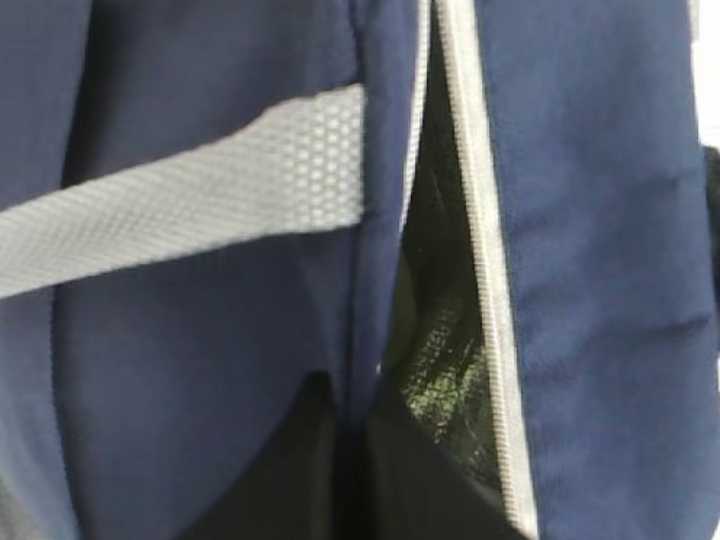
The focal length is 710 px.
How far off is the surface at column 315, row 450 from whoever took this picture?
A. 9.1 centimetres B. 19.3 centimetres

A

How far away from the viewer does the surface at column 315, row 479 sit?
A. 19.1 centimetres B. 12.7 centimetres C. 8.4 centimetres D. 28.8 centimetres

C

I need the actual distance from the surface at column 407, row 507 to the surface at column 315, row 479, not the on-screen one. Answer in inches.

0.5 inches

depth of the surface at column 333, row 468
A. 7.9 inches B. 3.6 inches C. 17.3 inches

B

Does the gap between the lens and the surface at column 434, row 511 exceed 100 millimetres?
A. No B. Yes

A

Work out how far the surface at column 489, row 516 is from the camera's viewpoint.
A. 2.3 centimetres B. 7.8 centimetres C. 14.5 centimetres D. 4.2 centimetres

B

